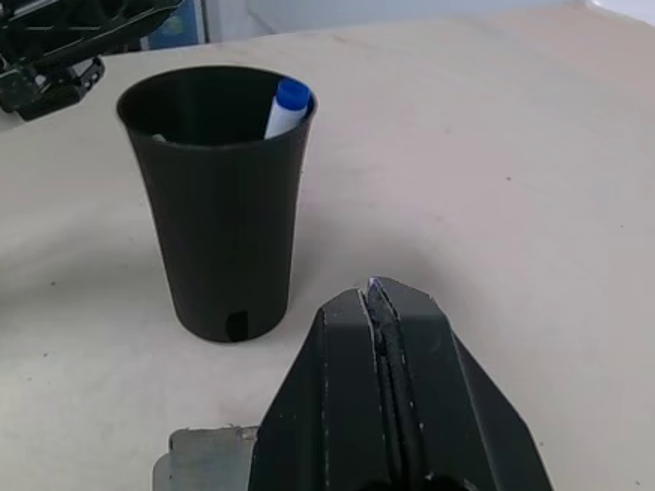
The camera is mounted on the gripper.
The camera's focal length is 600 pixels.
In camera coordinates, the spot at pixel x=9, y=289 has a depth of 0.335 meters.
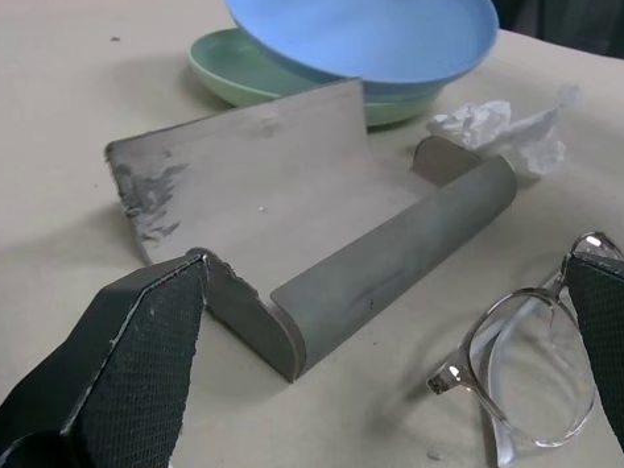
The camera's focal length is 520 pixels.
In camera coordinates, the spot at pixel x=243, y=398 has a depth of 0.158 meters.
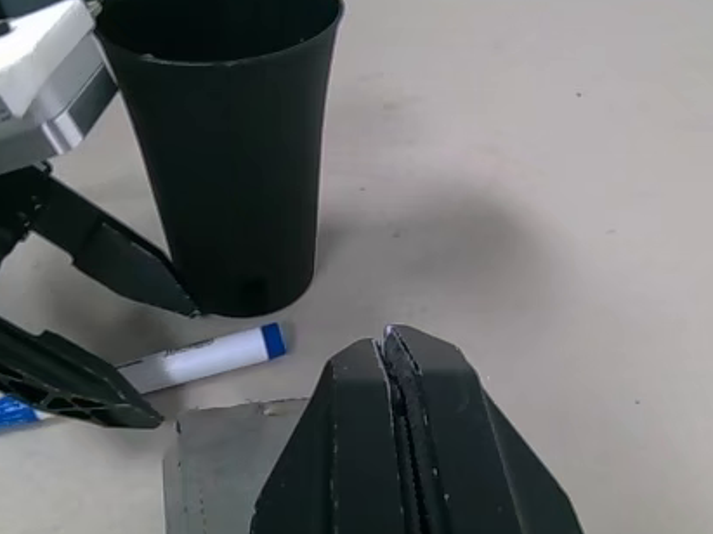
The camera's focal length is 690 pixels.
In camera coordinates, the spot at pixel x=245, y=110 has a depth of 0.227 meters.
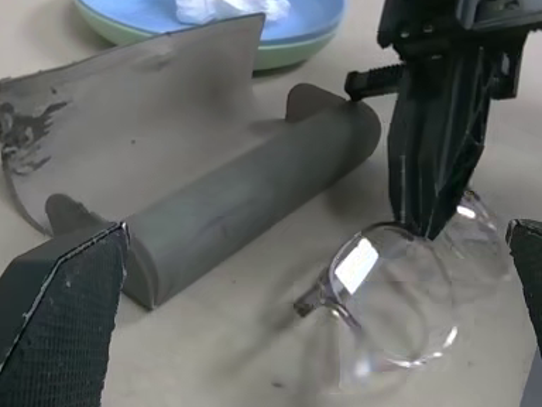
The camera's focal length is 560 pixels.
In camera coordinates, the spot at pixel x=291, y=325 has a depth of 0.185 meters.
